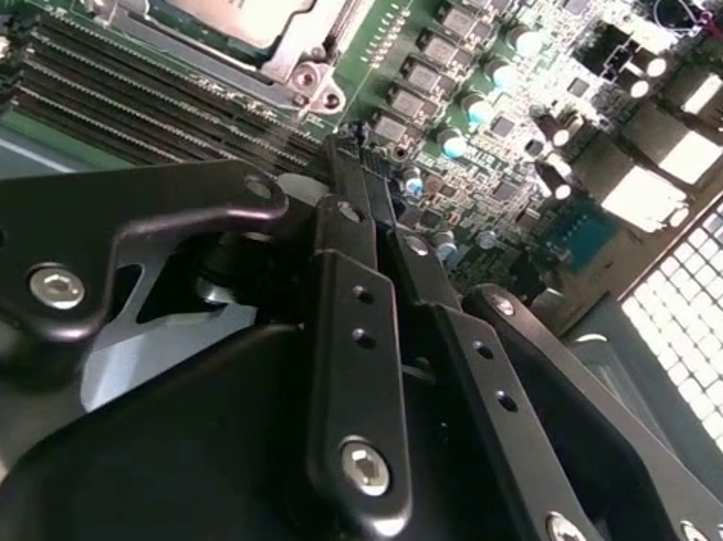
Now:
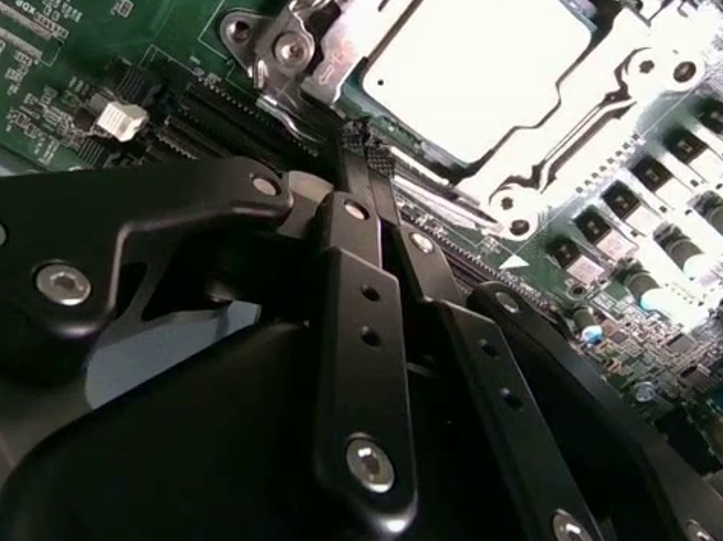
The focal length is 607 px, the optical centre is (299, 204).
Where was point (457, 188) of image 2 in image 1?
[263, 72]
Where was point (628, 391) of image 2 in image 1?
[474, 242]
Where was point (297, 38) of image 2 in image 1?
out of view
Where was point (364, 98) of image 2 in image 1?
[173, 8]
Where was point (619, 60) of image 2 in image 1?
out of view
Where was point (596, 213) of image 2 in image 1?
[392, 80]
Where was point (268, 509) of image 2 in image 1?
on the gripper
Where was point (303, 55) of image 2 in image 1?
out of view
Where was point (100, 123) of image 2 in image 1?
out of view
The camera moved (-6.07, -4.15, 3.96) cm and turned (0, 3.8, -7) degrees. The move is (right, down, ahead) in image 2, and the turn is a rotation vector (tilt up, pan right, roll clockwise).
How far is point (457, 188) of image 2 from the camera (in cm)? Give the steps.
Match in image 1: (263, 72)
Lens distortion: small
With the camera's turn undone = (263, 72) rotated by (0, -3.8, 7) degrees = (239, 65)
Disparity in x = 239 - 457 = -218 px
Pixels from centre = 239 - 299 = -60 px
Depth = (focal length * move right - pixels from centre * move ahead) / disparity = (607 * (-6.07) - (-60) * 3.96) / (-218) = (-3684.49 - (-237.6)) / (-218) = -3446.89 / (-218) = 15.8 cm
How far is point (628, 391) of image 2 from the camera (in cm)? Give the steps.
Match in image 1: (474, 242)
Lens distortion: small
With the camera's turn undone = (474, 242) rotated by (0, -3.8, 7) degrees = (425, 260)
Disparity in x = 425 - 628 = -203 px
Pixels from centre = 425 - 299 = 126 px
Depth = (focal length * move right - pixels from centre * move ahead) / disparity = (607 * (-6.07) - 126 * 3.96) / (-203) = (-3684.49 - 498.96) / (-203) = -4183.45 / (-203) = 20.6 cm
